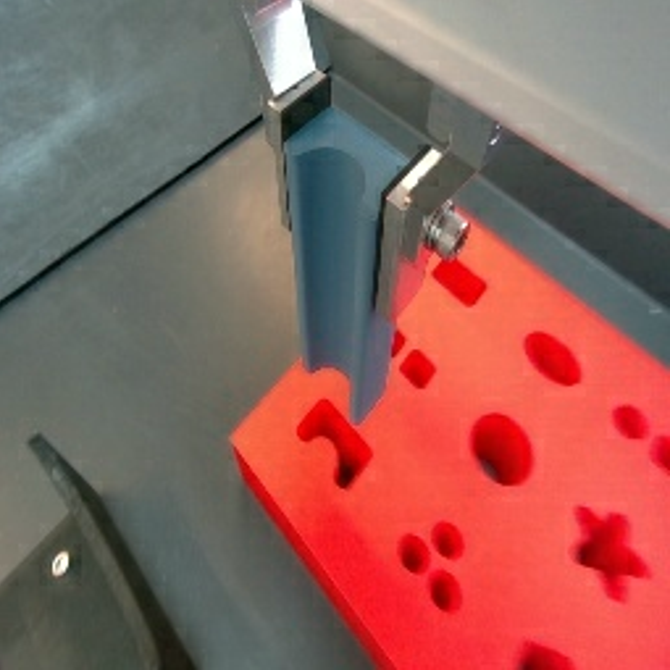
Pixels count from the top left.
How much distance separates the camera from the spot at <503, 271>? Answer in a sentence. The z-distance from the camera to the spot at <503, 271> is 31.2 cm.
how far is it the spot at <421, 211> to the spot at <90, 511>
Answer in a sentence. The real-world distance between the spot at <421, 211> and the spot at <90, 511> is approximately 21.8 cm.
For this image, determine the depth of the spot at <19, 405>. Answer in a sentence. The spot at <19, 405> appears at a camera distance of 30.5 cm.
Is the spot at <421, 211> at less than 20 cm from the camera? True or false? true
